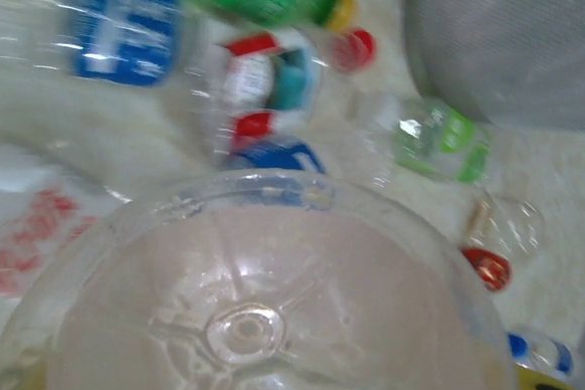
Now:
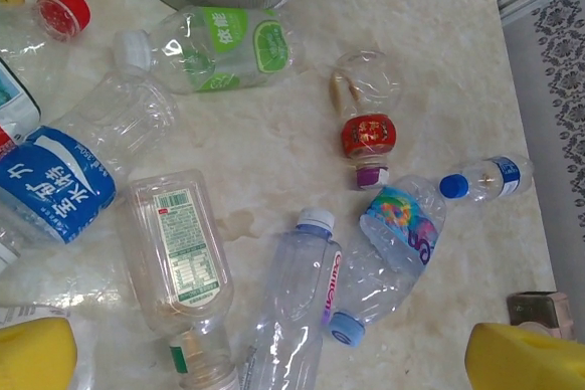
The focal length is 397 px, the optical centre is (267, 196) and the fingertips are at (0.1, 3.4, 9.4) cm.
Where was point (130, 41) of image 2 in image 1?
[389, 105]
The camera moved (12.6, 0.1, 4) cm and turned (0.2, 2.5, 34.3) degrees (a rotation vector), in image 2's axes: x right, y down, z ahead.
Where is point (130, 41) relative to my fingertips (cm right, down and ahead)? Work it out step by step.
Same point in image 1: (389, 105)
Lens distortion: small
Corrected for the turn = (389, 105) rotated by (-0.2, -2.5, -34.3) degrees = (300, 60)
Disparity in x = 300 - 130 = 170 px
Pixels from centre = 300 - 267 = 33 px
Depth = (focal length × move right - pixels from centre × move ahead) / disparity = (397 × 12.6 - 33 × 4) / 170 = (5002.2 - 132) / 170 = 4870.2 / 170 = 28.6 cm
Right of the camera = (x - centre x) × depth / focal length = (130 - 267) × 28.6 / 397 = -9.9 cm
Down from the camera = (y - centre y) × depth / focal length = (41 - 196) × 28.6 / 397 = -11.2 cm
Offset = (right, down, depth) - fingertips = (-9.9, -11.2, 28.6) - (0.1, 3.4, 9.4) = (-10.0, -14.6, 19.2) cm
Between the fingers? no
